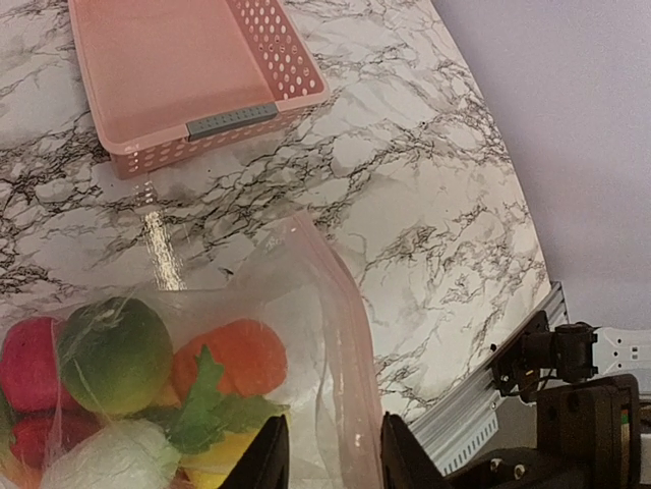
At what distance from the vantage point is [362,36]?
0.466m

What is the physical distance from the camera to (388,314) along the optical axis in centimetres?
38.9

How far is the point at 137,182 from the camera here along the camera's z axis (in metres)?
0.280

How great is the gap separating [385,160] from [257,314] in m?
0.255

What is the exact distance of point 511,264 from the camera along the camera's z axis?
0.537m

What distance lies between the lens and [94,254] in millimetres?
251

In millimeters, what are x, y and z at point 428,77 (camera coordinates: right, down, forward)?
(166, -297, 524)

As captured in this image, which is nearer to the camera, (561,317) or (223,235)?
(223,235)

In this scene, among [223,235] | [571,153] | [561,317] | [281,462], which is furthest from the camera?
[561,317]

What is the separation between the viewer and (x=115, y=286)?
256 millimetres

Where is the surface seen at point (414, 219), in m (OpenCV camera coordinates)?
(0.107, -0.042, 0.437)

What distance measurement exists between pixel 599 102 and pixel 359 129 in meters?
0.463

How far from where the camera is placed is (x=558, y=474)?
0.079m

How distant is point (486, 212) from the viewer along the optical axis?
0.526 metres

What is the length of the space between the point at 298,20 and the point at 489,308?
20.06 inches

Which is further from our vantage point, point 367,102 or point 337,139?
point 367,102

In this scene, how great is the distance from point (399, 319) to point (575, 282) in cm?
47.4
